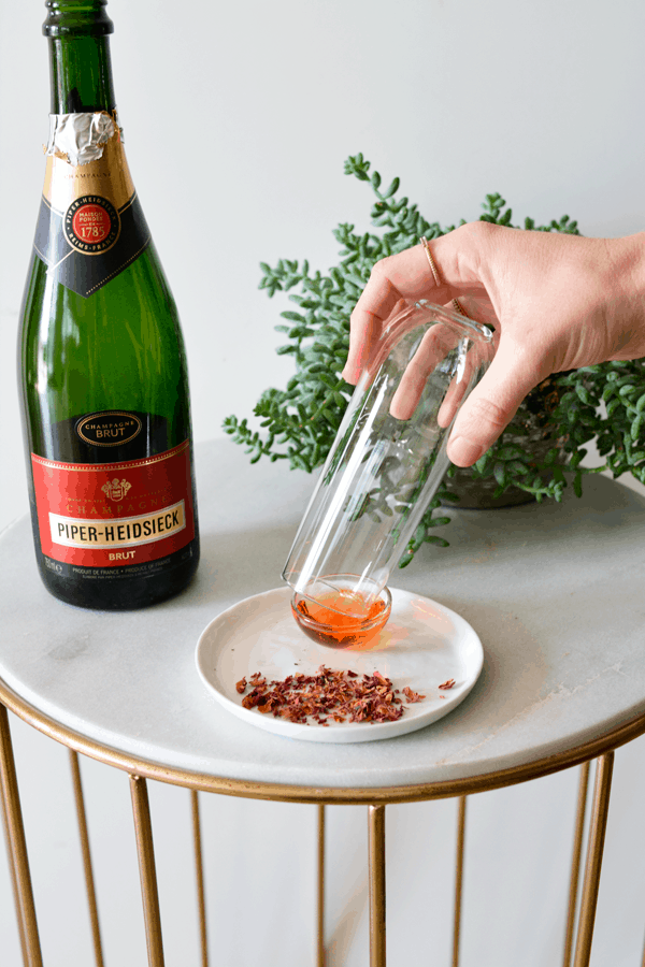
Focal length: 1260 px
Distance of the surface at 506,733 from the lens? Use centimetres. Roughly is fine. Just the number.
57
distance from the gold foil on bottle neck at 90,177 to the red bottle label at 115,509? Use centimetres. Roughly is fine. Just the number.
17
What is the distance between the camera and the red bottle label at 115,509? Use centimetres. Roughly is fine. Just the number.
64
